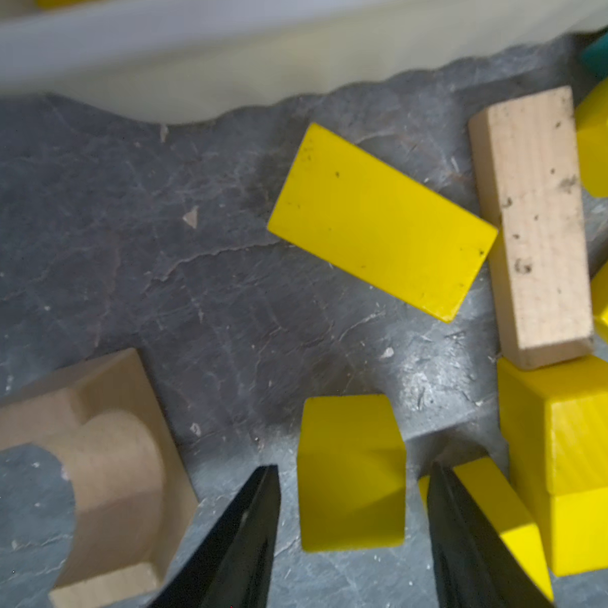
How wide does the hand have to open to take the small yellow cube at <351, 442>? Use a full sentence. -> The physical width of the small yellow cube at <351, 442> comes out to 2.8 cm.
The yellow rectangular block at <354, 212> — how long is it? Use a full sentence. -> Based on the photo, the length of the yellow rectangular block at <354, 212> is estimated at 5.9 cm.
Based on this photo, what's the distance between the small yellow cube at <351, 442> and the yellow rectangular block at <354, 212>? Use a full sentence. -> As the crow flies, the small yellow cube at <351, 442> to the yellow rectangular block at <354, 212> is 5.8 cm.
